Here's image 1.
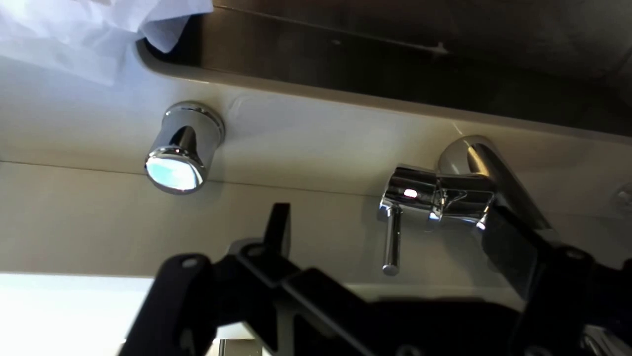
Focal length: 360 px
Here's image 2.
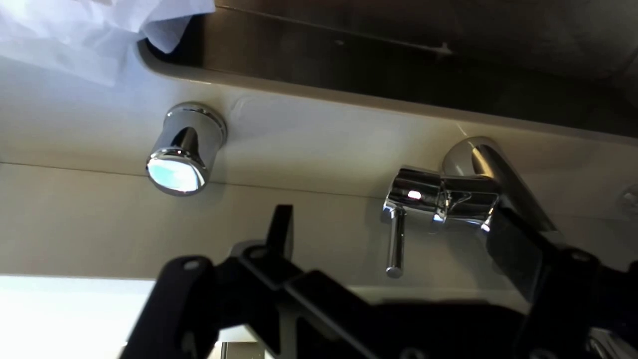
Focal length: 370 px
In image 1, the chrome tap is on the right.
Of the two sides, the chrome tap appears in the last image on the right.
